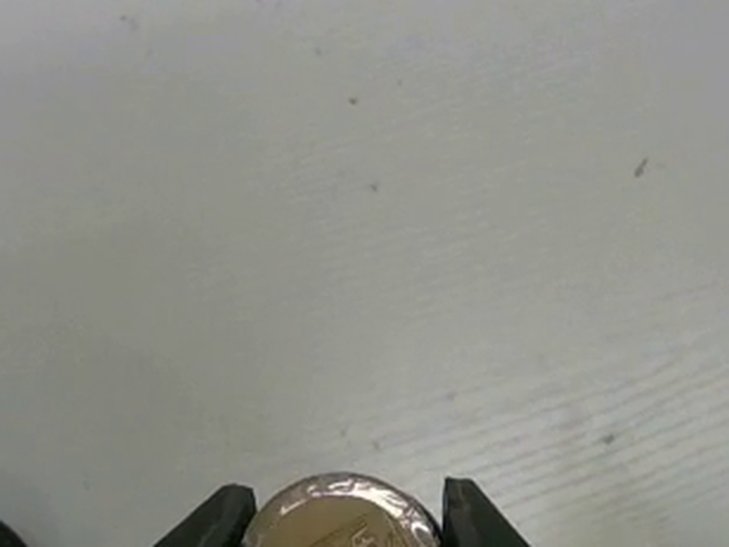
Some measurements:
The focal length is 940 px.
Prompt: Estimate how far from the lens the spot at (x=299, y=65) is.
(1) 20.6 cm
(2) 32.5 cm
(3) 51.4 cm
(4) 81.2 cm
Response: 2

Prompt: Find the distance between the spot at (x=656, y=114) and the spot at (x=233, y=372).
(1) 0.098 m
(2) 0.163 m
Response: 2

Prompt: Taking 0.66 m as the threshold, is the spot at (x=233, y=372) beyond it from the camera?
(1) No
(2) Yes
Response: 1

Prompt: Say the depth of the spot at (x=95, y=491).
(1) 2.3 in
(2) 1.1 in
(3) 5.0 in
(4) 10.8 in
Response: 4

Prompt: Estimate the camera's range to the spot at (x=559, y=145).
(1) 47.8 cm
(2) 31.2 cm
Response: 2

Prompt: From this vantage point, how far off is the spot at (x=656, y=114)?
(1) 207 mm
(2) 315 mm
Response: 2

